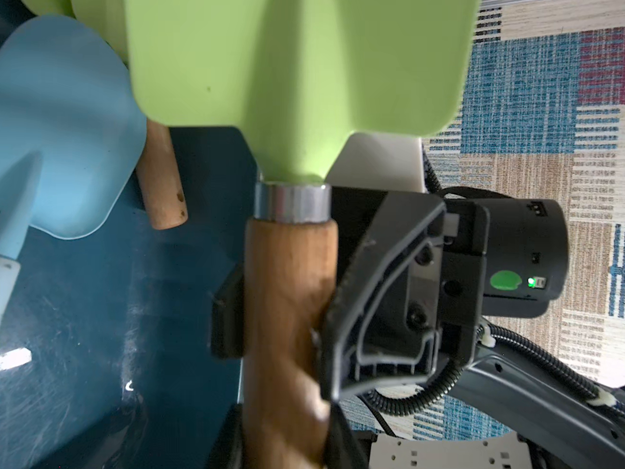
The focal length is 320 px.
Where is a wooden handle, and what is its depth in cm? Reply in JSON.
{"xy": [157, 166], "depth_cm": 18.3}
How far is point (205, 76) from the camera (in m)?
0.070
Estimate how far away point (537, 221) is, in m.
0.182
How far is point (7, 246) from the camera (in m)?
0.123
